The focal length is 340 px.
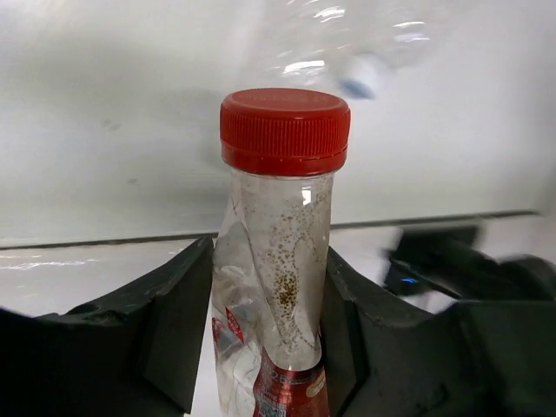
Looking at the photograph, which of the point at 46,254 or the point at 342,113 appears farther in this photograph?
the point at 46,254

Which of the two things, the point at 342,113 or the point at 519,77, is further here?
the point at 519,77

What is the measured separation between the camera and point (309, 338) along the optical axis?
116mm

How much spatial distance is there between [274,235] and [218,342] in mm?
59

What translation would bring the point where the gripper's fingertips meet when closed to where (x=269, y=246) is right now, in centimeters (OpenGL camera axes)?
(0.3, 0.6, 4.2)

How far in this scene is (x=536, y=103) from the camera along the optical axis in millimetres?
446

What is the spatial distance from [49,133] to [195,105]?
0.089 m

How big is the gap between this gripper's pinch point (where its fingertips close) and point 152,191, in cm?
12.9

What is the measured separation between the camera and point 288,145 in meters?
0.094

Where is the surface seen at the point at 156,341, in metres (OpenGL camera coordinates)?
(-0.029, -0.031, -0.081)

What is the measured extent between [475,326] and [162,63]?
0.226 metres

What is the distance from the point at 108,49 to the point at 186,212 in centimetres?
11.9

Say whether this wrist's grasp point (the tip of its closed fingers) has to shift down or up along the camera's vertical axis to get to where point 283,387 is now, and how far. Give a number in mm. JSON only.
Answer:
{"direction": "down", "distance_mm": 45}

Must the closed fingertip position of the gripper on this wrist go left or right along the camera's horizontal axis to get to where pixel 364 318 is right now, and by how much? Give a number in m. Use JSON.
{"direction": "right", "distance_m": 0.024}

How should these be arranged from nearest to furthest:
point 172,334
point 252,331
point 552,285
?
point 172,334 → point 252,331 → point 552,285

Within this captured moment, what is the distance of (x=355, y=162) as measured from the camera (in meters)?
0.328

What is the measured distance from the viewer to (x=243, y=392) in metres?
0.132

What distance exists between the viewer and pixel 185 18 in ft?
0.681

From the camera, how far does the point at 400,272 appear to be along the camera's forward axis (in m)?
0.431

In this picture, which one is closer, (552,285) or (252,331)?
(252,331)

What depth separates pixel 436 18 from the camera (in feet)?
0.998

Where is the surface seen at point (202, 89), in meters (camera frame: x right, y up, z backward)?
(-0.051, 0.083, -0.230)

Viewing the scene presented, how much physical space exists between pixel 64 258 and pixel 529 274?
433 millimetres

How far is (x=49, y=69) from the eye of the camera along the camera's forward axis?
0.186 metres

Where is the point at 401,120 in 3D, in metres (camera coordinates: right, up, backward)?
(0.122, 0.090, -0.335)

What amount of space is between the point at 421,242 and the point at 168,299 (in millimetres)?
400

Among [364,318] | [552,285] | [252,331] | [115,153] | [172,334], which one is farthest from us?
[552,285]
